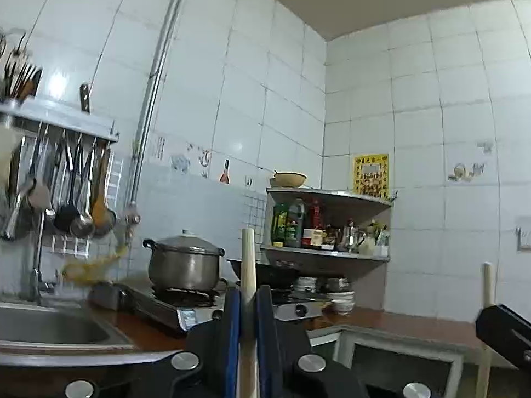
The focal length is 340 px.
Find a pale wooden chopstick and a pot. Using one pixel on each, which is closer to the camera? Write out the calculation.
Pale wooden chopstick: pixel (248, 391), depth ~ 10.6 cm
Pot: pixel (184, 264), depth ~ 106.5 cm
Comparison: 10.6 < 106.5
Closer: pale wooden chopstick
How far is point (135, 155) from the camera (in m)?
1.330
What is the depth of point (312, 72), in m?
2.281
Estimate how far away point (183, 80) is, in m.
1.515
